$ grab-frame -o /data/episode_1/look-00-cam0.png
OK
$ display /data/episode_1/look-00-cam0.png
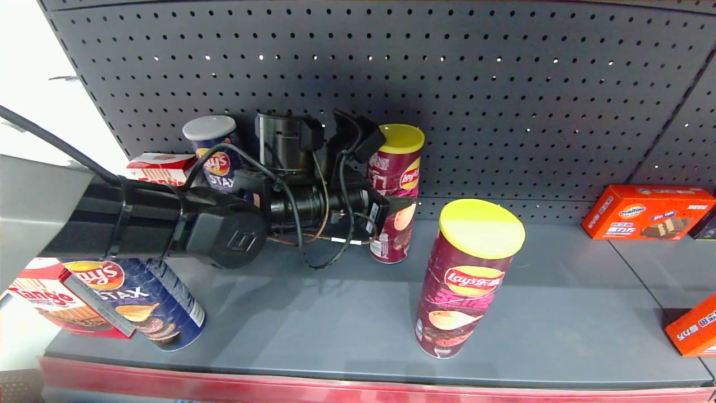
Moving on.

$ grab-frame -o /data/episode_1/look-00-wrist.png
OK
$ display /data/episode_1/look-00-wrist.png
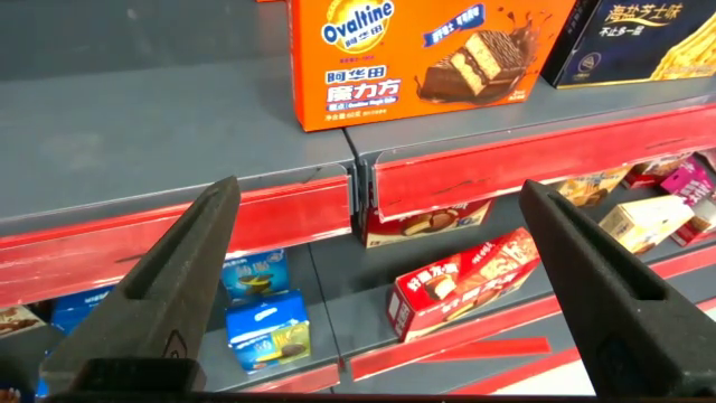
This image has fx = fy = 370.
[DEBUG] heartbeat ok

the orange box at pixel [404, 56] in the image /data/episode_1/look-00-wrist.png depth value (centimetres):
22.1
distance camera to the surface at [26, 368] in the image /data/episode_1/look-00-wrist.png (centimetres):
51.1
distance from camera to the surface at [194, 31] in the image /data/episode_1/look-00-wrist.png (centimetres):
33.0
